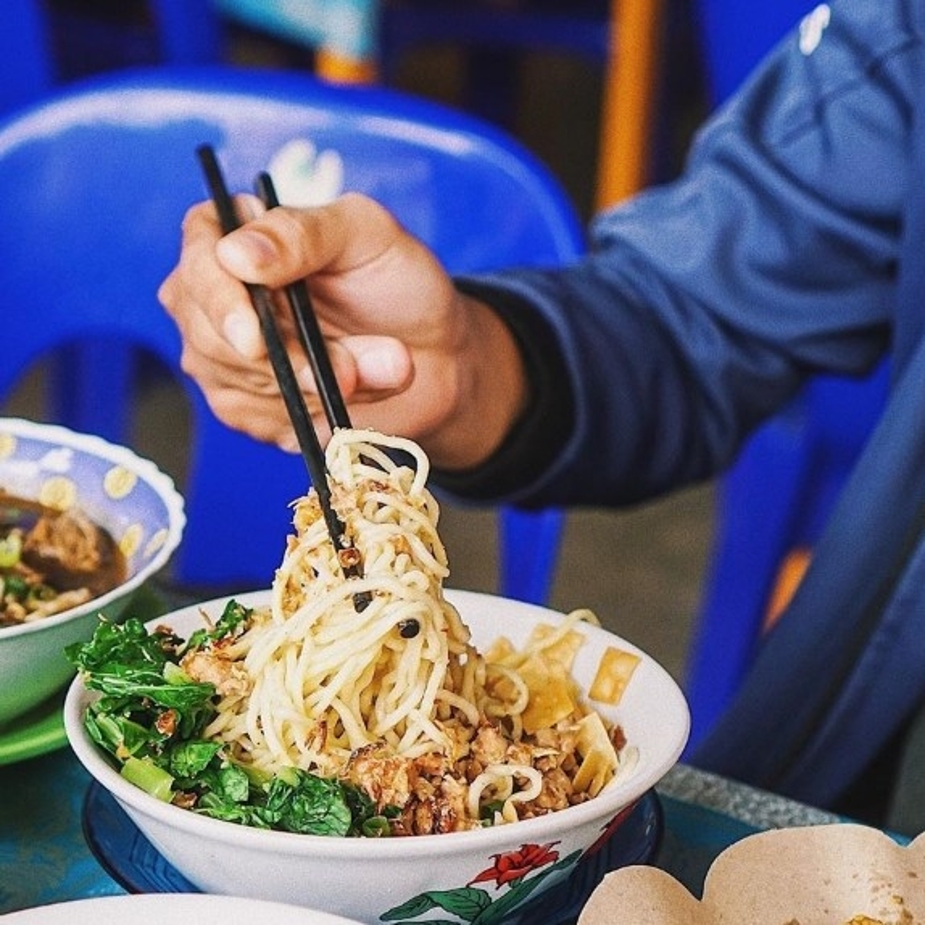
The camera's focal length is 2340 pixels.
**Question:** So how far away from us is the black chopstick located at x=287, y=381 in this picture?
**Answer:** About 31.4 in.

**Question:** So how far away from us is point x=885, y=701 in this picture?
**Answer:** About 38.7 in.

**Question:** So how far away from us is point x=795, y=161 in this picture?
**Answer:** About 43.2 in.

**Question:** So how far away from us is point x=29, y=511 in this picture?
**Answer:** About 35.4 in.

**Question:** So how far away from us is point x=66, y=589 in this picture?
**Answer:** About 33.0 in.

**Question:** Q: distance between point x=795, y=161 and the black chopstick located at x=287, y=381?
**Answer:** About 15.2 in.

